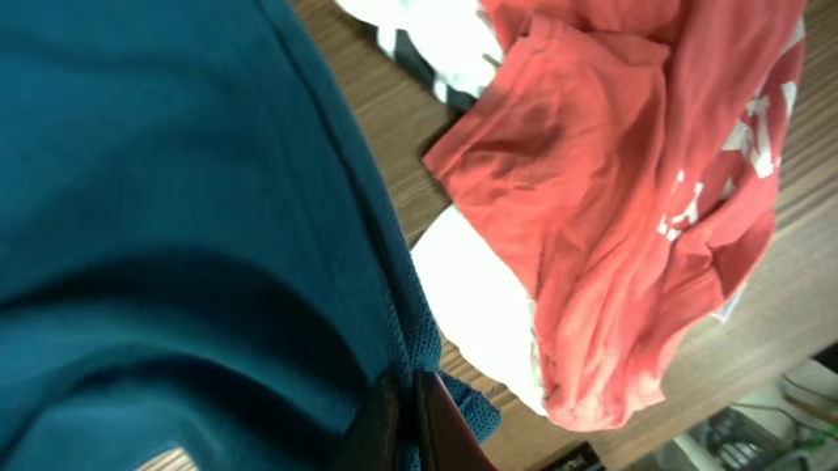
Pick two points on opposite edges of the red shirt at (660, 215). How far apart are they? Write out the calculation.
Physical span ~ 17.5 cm
Edge pixels: (465, 215), (773, 215)
Span in pixels = 773 - 465 = 308 px
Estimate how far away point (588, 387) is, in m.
0.289
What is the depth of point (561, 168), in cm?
20.7
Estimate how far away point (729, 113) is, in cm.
21.4
